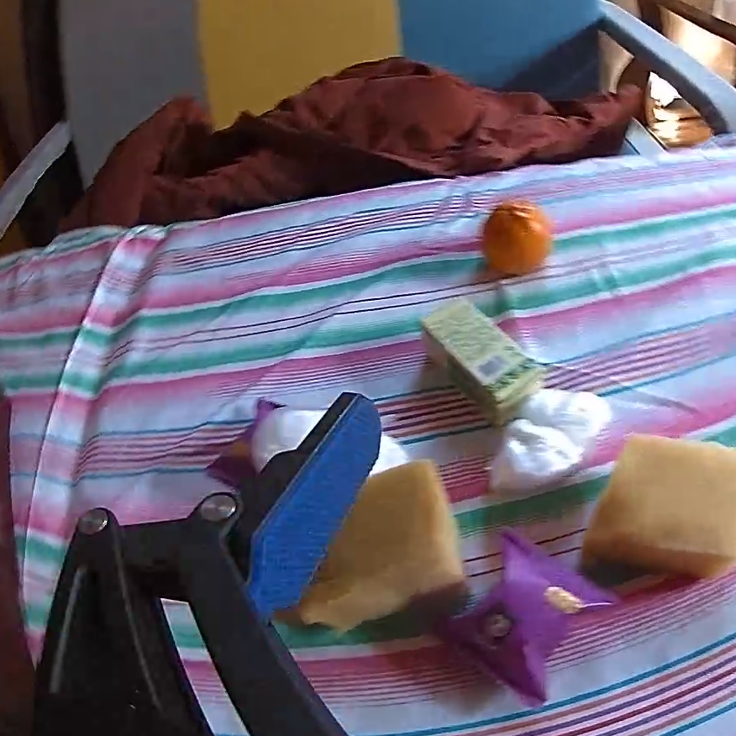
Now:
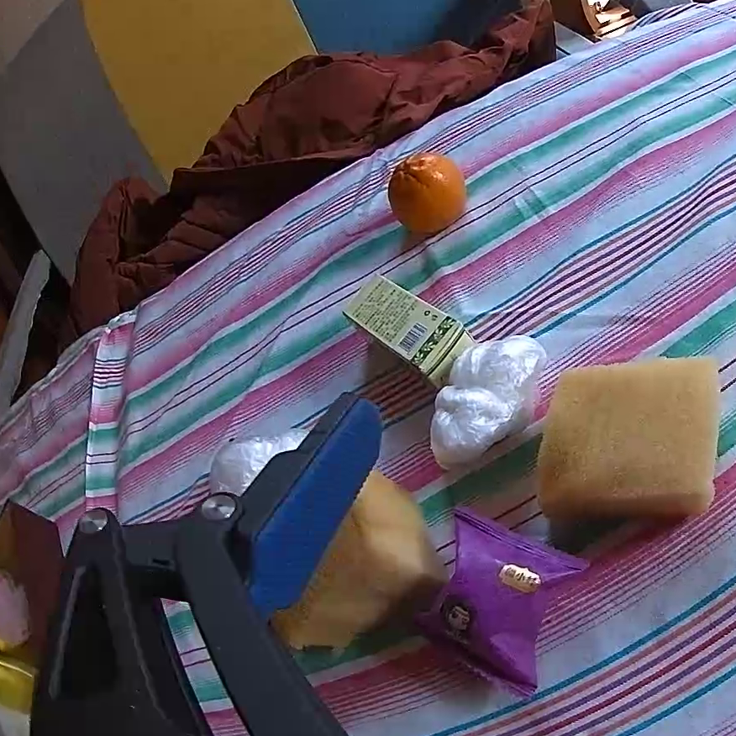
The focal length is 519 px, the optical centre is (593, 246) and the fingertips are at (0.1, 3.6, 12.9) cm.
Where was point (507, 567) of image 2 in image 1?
[552, 588]
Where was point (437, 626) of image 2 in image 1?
[466, 629]
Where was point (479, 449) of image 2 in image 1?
[543, 481]
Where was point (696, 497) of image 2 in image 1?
[726, 561]
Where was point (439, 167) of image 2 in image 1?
[538, 219]
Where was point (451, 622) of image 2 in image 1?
[487, 628]
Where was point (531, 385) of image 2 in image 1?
[594, 438]
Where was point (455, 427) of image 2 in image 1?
[528, 456]
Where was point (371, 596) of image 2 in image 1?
[398, 590]
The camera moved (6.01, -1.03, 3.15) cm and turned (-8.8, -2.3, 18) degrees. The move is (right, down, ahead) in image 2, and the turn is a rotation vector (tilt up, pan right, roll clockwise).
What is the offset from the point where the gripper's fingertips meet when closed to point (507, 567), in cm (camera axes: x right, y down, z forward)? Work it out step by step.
Same point in image 1: (552, 588)
Lens distortion: too large to triangulate
Depth ≈ 15.7 cm
Right of the camera ≈ -3.1 cm
Down from the camera ≈ 11.4 cm
Offset = (right, down, depth) − fingertips = (-3.1, 11.4, 15.7) − (0.1, 3.6, 12.9) = (-3.2, 7.8, 2.8) cm
Between the fingers? no
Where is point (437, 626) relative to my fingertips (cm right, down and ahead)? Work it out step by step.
Same point in image 1: (466, 629)
Lens distortion: too large to triangulate
Depth ≈ 14.8 cm
Right of the camera ≈ -5.8 cm
Down from the camera ≈ 14.2 cm
Offset = (right, down, depth) − fingertips = (-5.8, 14.2, 14.8) − (0.1, 3.6, 12.9) = (-5.9, 10.6, 1.9) cm
Between the fingers? no
